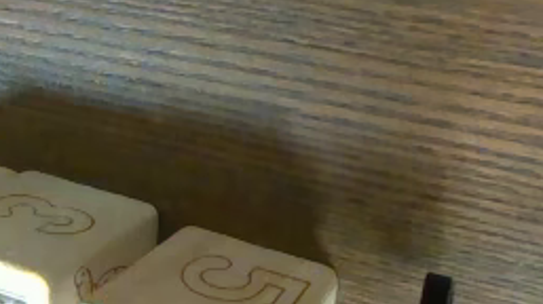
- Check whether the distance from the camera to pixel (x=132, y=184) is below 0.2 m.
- yep
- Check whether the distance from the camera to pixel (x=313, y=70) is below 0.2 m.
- yep
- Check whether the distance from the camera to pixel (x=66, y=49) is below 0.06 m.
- nope
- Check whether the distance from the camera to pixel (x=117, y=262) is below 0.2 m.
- yep
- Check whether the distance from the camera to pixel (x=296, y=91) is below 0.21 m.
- yep
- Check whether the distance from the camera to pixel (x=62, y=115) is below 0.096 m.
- nope
